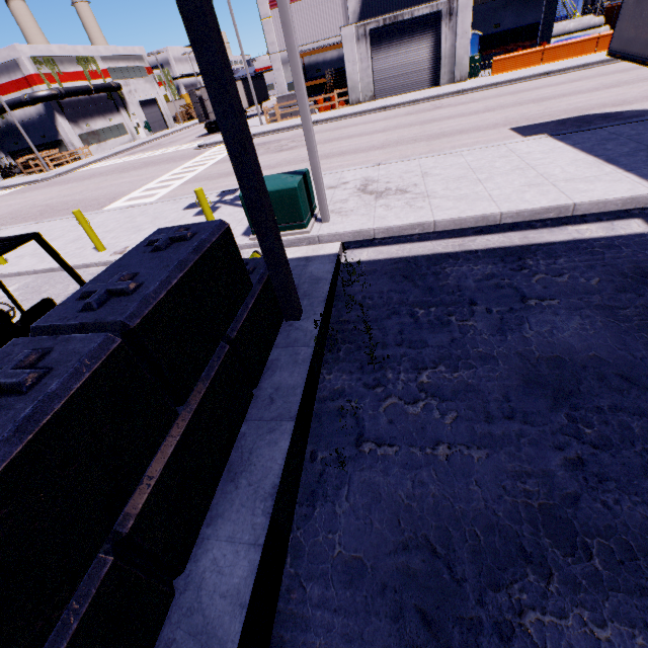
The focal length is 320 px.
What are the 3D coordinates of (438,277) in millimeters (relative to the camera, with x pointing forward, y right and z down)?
(6062, 2150, -862)

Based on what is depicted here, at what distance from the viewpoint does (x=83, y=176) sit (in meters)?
27.2

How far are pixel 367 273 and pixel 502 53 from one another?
1410 inches

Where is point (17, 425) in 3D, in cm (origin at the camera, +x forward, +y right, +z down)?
(168, -159, 53)

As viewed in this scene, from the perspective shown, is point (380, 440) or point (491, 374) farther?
point (491, 374)

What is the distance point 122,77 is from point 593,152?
202 ft

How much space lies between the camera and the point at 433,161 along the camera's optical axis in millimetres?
9906

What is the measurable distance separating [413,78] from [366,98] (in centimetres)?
382

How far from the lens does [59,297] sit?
25.4 feet

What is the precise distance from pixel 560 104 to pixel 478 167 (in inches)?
362

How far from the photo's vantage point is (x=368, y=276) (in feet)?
21.5

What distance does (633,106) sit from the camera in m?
11.3

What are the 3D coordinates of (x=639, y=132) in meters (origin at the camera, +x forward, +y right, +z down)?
(8.37, 8.14, -4.95)

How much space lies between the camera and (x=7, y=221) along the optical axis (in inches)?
699

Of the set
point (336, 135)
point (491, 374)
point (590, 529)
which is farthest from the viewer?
point (336, 135)

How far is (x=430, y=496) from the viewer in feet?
11.2

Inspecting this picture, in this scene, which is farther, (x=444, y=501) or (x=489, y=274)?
(x=489, y=274)

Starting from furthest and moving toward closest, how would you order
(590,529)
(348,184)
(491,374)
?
(348,184) > (491,374) > (590,529)

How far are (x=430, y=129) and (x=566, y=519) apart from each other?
53.4ft

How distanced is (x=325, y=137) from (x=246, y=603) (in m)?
20.9

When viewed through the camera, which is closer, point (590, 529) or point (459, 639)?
point (459, 639)

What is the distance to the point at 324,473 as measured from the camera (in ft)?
12.6

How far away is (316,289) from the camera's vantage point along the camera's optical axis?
19.4 ft
